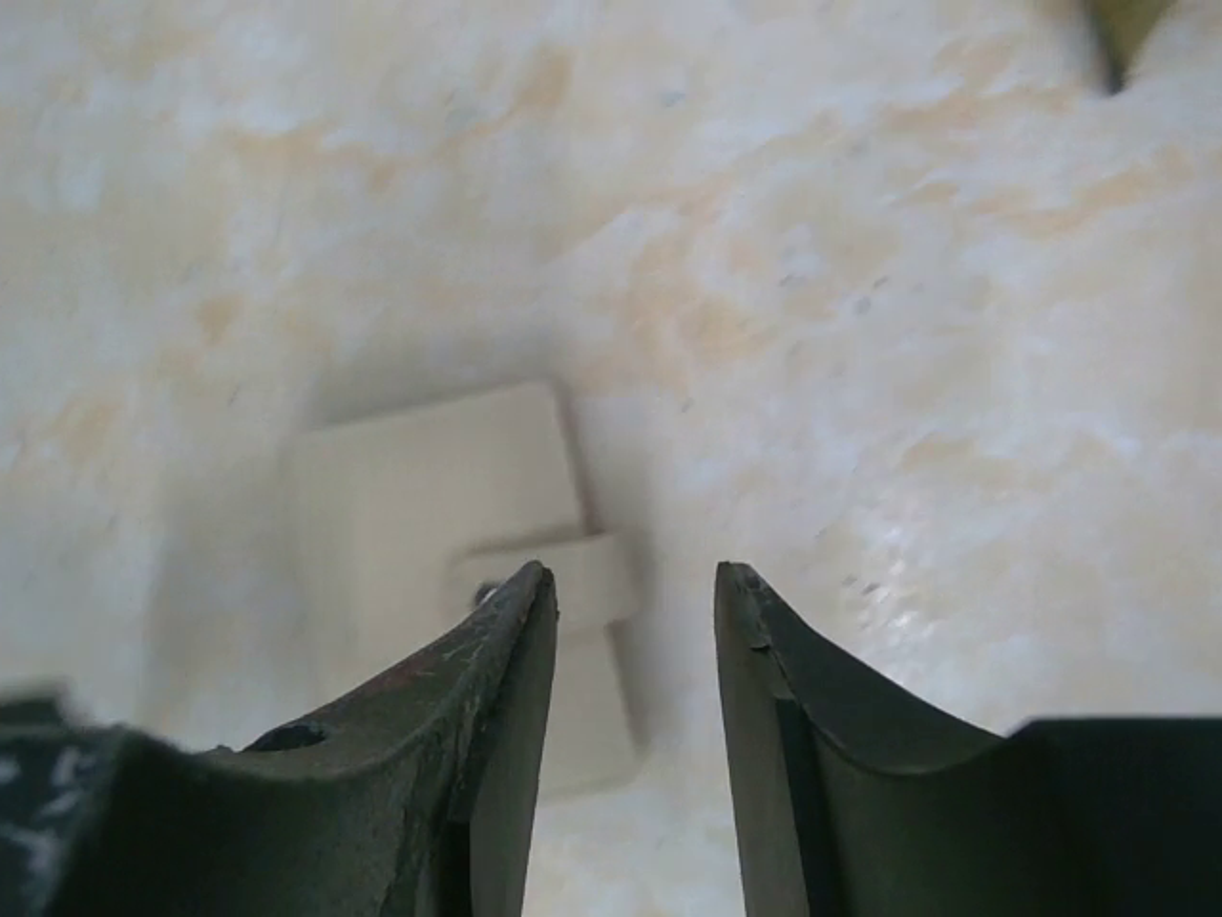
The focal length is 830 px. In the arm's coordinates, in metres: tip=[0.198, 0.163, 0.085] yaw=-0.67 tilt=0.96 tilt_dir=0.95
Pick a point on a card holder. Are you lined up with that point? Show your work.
Card holder: pixel (424, 505)
Where the gripper would land if lowered vertically: (658, 564)
Offset right in the image ≈ -0.060 m
Offset up in the image ≈ 0.015 m
Image right, in the arm's axes = (cos(yaw), sin(yaw)) = (cos(-0.67), sin(-0.67)) = (0.784, -0.621)
Image up, in the arm's axes = (-sin(yaw), cos(yaw)) = (0.621, 0.784)
Move = offset right × image right + offset up × image up = -0.060 × (0.784, -0.621) + 0.015 × (0.621, 0.784) = (-0.038, 0.049) m
New position = tip + move = (0.198, 0.163) + (-0.038, 0.049) = (0.160, 0.212) m
Distance to move = √((-0.038)² + 0.049²) = 0.062 m
Lined up (within 0.02 m)? 0.062 ≥ 0.02, so no
